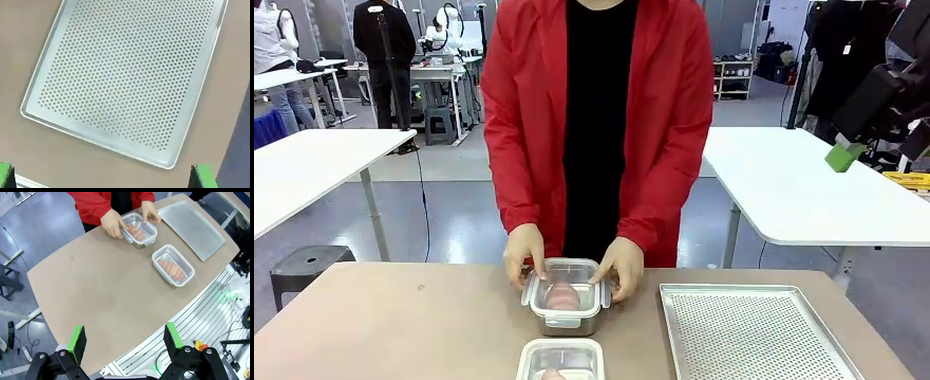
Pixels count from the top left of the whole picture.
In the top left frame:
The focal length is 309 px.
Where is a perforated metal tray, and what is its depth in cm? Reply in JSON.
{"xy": [134, 44], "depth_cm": 58.1}
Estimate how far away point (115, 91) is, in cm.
57.4
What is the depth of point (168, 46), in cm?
58.3
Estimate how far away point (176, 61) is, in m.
0.581
